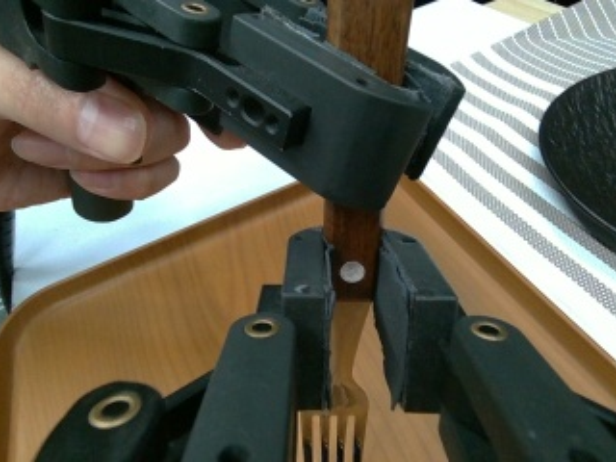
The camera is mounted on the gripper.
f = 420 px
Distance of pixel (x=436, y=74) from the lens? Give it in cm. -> About 9.6 centimetres
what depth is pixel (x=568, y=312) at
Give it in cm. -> About 20.9 centimetres
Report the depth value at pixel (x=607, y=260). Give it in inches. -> About 8.9 inches
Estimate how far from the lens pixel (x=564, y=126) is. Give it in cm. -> About 27.7 centimetres
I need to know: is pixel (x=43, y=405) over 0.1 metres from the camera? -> Yes
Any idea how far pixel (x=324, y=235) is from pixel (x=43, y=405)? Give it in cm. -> About 20.8 centimetres
